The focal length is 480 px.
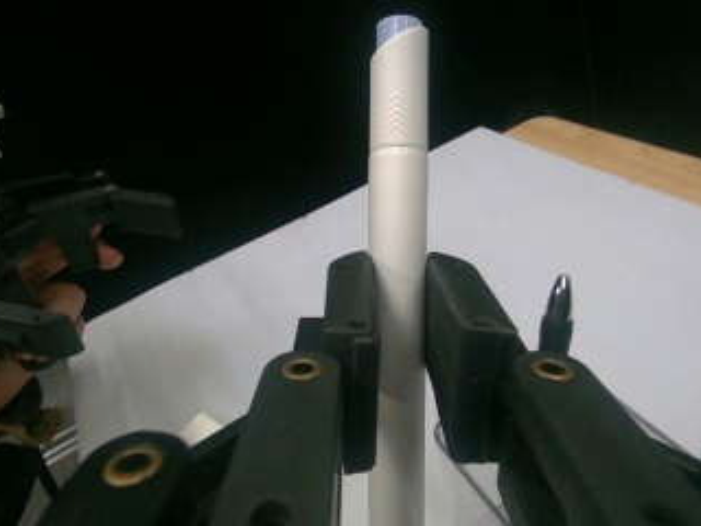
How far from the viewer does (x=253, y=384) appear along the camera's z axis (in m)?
0.341

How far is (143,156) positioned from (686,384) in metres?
0.750

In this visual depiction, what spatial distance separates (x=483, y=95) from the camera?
1250mm

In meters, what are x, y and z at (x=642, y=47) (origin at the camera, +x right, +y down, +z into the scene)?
(0.810, -0.598, 1.316)

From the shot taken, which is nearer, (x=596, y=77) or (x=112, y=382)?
(x=112, y=382)

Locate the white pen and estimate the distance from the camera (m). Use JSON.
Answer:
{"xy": [397, 187], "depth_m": 0.091}

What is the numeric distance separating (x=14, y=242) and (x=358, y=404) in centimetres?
25.3

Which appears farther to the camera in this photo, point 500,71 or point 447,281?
point 500,71

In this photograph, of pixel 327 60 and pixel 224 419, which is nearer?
pixel 224 419

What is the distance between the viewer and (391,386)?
9.5 cm

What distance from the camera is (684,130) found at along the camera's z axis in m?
1.413

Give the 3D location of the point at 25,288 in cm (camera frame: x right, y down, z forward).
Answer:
(-17.5, 1.4, 25.2)

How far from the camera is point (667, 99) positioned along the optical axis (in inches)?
54.32

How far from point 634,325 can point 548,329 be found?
17.8 cm

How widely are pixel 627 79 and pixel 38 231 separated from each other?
155.3 centimetres

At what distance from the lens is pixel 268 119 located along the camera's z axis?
83.2 cm

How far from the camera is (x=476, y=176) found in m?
0.497

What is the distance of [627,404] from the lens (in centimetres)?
27.4
